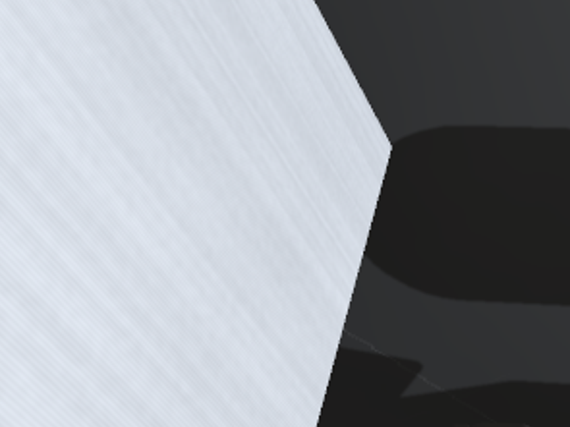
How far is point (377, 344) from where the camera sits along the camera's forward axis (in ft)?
0.336

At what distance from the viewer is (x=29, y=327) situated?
0.105 feet

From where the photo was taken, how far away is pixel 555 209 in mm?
77

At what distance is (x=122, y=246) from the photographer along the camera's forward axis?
3.8 cm

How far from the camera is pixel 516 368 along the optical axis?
97 millimetres

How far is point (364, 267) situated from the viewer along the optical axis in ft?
0.304

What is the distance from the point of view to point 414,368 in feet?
0.340

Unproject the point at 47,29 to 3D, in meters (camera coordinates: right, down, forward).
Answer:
(-0.013, -0.010, 0.037)

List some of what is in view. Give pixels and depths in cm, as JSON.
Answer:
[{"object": "block", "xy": [39, 180], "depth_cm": 3.4}]

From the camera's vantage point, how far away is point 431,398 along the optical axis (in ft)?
0.353
